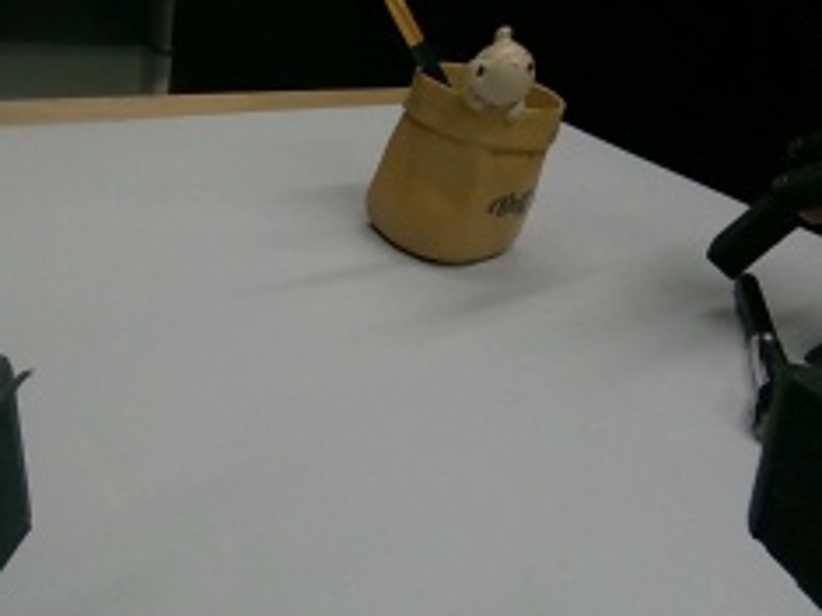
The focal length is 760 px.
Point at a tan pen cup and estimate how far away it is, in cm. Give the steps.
Pixel: (452, 187)
Endpoints: (390, 139), (532, 189)
Apparent size = √((532 − 390)² + (189 − 139)²) = 151 px
Real size ≈ 7.1 cm
Distance from the camera = focal length × real size ÷ apparent size = 760 × 7.1 ÷ 151 = 35.7 cm
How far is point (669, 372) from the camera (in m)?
0.324
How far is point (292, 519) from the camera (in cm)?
21.3
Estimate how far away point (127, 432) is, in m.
0.229
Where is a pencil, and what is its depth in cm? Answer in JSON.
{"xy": [428, 61], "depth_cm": 34.1}
